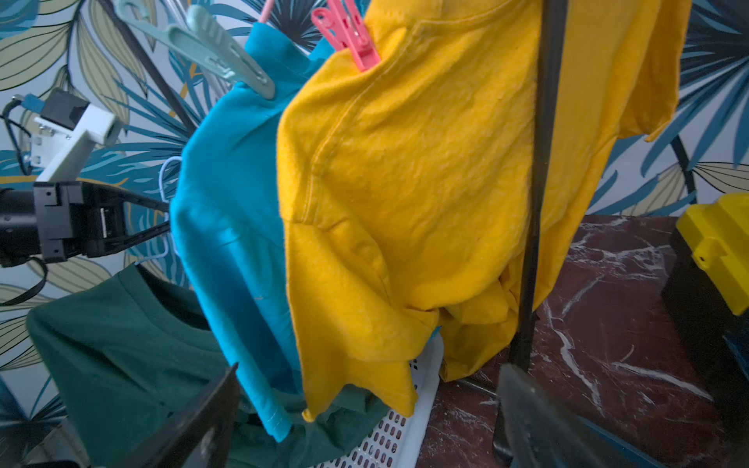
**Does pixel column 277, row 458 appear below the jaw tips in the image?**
Yes

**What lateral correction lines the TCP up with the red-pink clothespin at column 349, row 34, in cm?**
Left 1.2 centimeters

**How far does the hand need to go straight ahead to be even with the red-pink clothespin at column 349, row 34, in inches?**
About 4.5 inches

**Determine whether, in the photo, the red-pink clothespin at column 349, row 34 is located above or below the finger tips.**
Above

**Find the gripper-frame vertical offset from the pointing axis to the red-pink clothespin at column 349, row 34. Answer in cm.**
Up 11.4 centimeters

